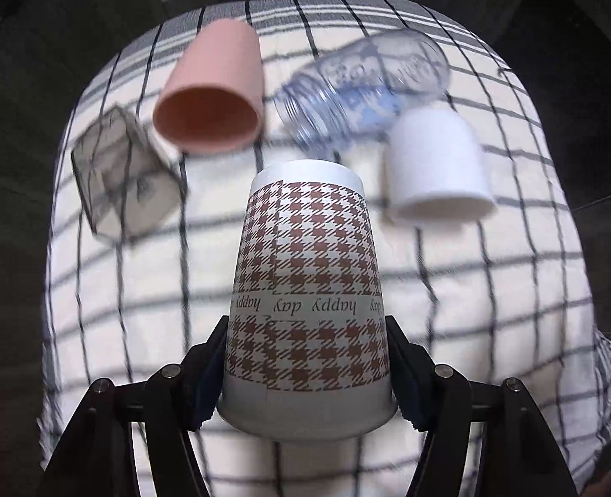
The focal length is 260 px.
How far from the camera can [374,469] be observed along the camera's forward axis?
5.63 inches

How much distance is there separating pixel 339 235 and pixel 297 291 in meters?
0.024

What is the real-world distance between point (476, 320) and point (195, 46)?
0.952 feet

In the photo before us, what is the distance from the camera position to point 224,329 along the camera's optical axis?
9.3cm

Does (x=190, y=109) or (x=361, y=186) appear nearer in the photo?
(x=361, y=186)

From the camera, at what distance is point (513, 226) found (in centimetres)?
17.3

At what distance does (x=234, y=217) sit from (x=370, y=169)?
10.4 centimetres

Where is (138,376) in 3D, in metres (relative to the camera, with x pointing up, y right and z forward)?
(-0.100, -0.133, 0.156)

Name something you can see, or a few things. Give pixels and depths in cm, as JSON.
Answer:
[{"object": "paper cup", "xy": [306, 289], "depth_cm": 7.6}, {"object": "checked cloth", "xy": [500, 289], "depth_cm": 16.5}]

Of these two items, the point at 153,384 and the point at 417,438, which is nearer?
the point at 153,384

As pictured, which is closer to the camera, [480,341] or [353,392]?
[353,392]

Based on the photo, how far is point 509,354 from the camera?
156 mm

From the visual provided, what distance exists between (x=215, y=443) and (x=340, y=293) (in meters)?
0.169

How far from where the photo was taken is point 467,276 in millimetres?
168

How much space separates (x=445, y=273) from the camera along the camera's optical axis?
16.8cm

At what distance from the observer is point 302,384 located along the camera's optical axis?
0.066 meters

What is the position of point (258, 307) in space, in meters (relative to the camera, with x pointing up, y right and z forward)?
(-0.018, -0.014, 0.077)

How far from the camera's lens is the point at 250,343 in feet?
0.242
